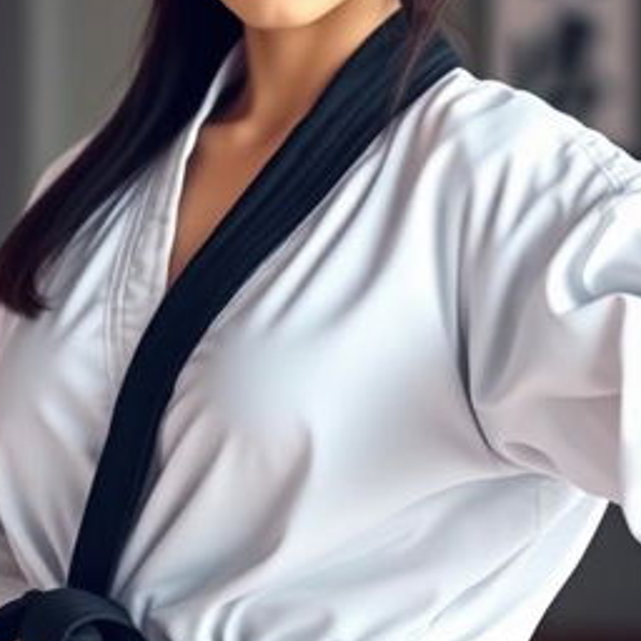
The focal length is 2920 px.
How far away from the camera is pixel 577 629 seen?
7.88 m

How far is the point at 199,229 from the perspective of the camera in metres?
1.63

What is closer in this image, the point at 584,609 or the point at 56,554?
the point at 56,554

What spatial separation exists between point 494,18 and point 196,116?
6097 mm

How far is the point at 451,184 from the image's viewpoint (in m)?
1.50

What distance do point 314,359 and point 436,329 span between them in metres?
0.06

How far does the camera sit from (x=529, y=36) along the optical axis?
7728 millimetres

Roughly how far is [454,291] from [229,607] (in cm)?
21

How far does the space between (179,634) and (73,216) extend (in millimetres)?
274

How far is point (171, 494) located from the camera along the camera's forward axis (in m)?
1.54

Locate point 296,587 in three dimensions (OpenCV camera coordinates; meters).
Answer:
(-0.01, 0.14, 1.53)

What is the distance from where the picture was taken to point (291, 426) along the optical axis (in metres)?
1.49

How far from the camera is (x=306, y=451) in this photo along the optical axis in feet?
4.91

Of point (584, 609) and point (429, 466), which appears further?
point (584, 609)

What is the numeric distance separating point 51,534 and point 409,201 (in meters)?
0.30

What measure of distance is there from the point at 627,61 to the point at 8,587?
6118 mm

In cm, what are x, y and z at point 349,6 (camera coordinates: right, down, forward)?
(2, -18, 164)

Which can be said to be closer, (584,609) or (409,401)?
(409,401)

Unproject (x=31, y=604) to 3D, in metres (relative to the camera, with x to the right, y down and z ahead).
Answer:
(-0.16, 0.15, 1.58)

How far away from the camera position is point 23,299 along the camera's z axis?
1.67 metres

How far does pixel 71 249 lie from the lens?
1.69 m
